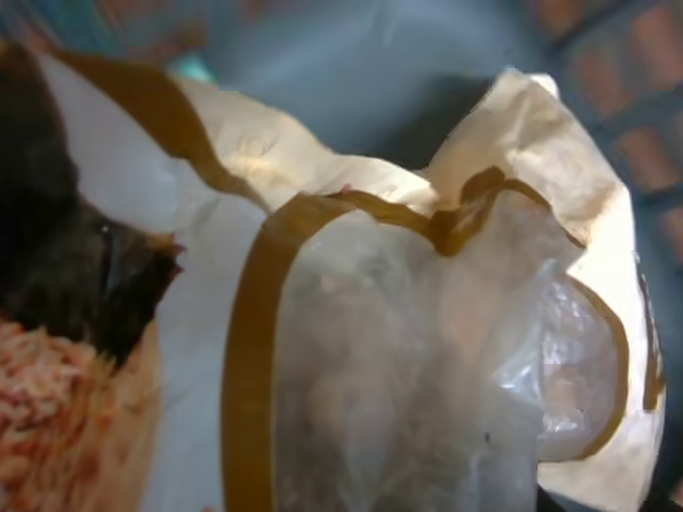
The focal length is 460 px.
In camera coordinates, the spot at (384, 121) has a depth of 6.2 inches.
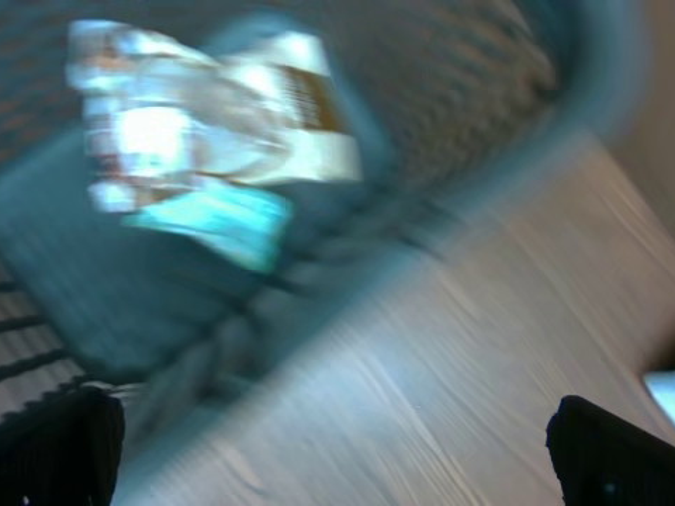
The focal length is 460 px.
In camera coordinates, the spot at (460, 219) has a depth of 8.1 inches.
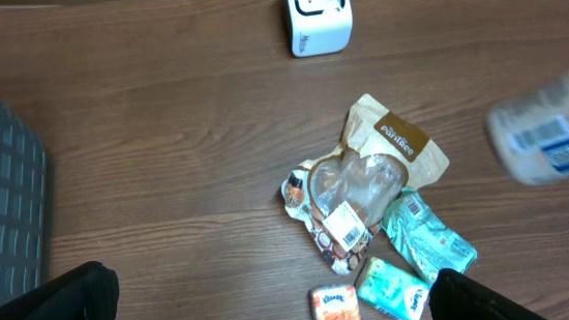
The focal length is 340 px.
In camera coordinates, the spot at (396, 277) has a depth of 15.8 inches.
